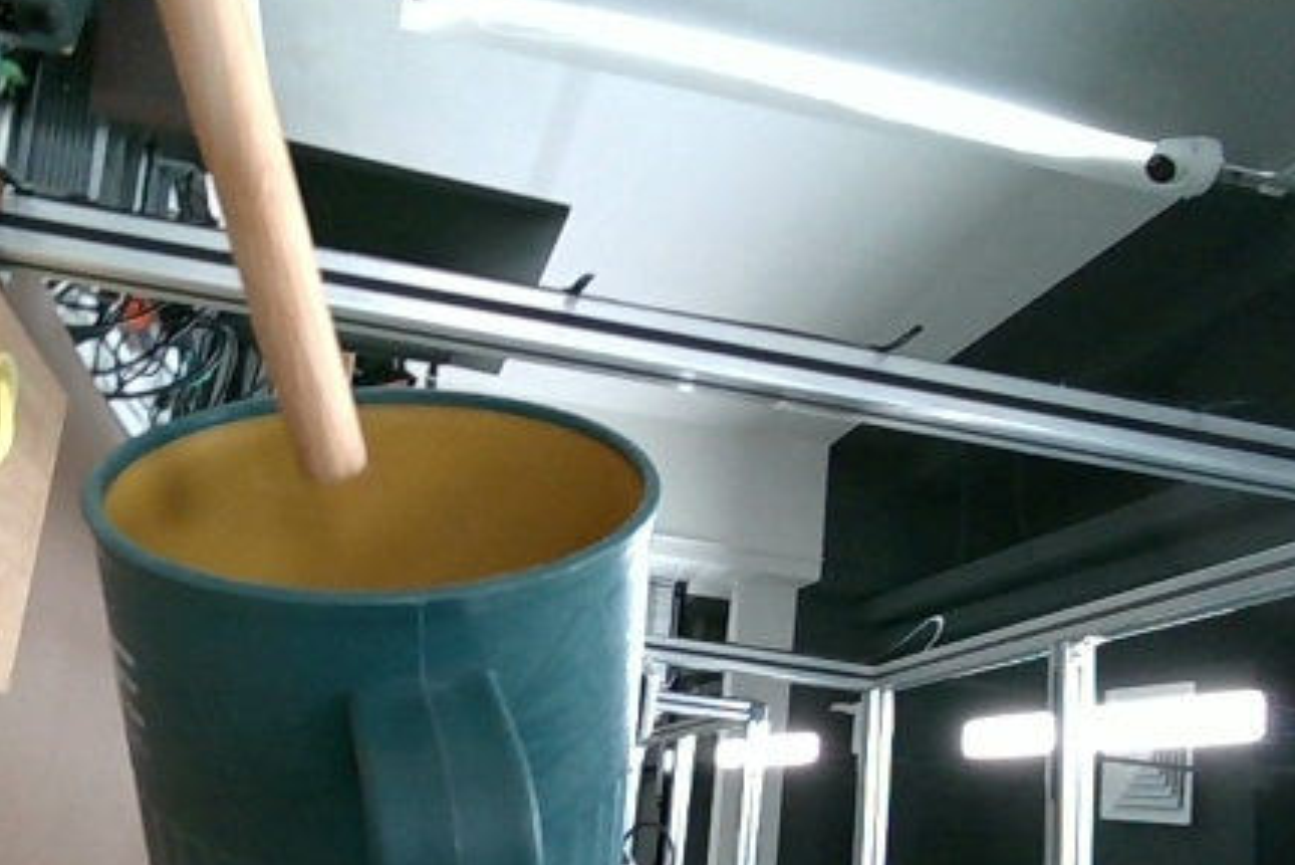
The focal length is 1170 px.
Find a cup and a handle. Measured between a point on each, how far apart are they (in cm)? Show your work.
Cup: at (383, 664), depth ≈ 13.1 cm
Handle: at (438, 745), depth ≈ 12.6 cm
Offset in the image plane ≈ 1.1 cm
Depth offset = 13.1 − 12.6 = 0.5 cm
Straight-line distance = √(offset in the image plane² + depth offset²) = √(1.1² + 0.5²) = 1.2 cm
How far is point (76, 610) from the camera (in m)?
1.125
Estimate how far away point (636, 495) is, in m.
0.174
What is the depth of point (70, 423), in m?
0.999
